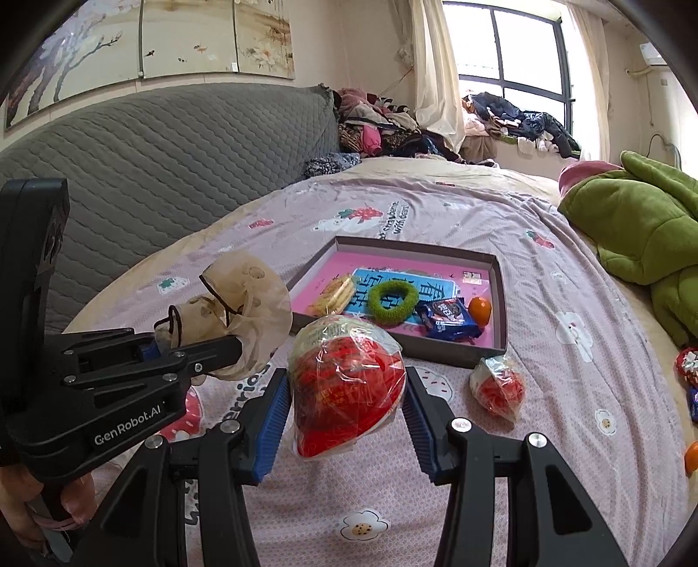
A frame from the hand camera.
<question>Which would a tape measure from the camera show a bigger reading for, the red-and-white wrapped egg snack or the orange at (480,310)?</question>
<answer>the orange</answer>
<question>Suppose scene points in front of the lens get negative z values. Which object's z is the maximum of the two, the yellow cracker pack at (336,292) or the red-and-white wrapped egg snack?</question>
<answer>the red-and-white wrapped egg snack</answer>
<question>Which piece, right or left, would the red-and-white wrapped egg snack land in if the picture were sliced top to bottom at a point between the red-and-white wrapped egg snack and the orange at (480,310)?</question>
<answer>left</answer>
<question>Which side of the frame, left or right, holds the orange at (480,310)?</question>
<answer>right</answer>
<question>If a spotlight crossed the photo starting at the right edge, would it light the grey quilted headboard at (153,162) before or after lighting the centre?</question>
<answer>after</answer>
